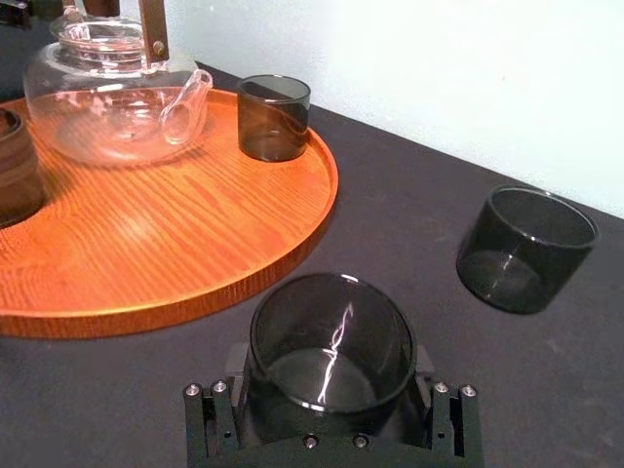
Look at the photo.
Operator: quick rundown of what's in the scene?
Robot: A gripper at the bottom of the frame is around a dark glass cup, with another dark cup off to the right on a dark surface. On the left, a round orange wood-grain tray holds a clear glass teapot and more dark cups. A pale wall runs along the back.
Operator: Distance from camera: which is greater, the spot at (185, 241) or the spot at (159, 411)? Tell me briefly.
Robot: The spot at (185, 241).
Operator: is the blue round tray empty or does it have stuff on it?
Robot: The round tray is orange rather than blue, and it has a clear glass pot and dark cups on it.
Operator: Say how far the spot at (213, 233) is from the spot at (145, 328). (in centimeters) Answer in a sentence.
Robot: I'd say 8.7 cm.
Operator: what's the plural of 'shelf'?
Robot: The plural of 'shelf' is 'shelves'.
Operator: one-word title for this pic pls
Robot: Teaware
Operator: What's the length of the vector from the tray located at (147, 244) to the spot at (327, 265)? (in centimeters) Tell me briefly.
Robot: 12.3 cm
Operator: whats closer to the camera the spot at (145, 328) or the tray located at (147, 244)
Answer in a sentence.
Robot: The spot at (145, 328) is closer.
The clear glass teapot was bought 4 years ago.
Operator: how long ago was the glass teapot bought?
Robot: 4 years ago
